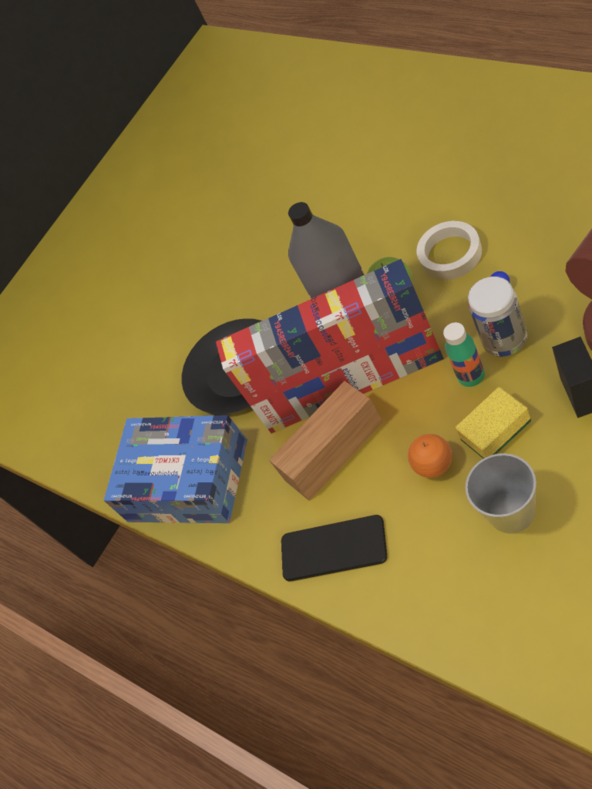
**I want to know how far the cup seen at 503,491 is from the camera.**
about 142 centimetres

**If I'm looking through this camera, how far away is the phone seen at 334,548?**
about 147 centimetres

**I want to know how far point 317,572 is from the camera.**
about 146 centimetres

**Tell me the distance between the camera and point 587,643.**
about 128 centimetres

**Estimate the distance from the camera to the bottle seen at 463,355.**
about 147 centimetres

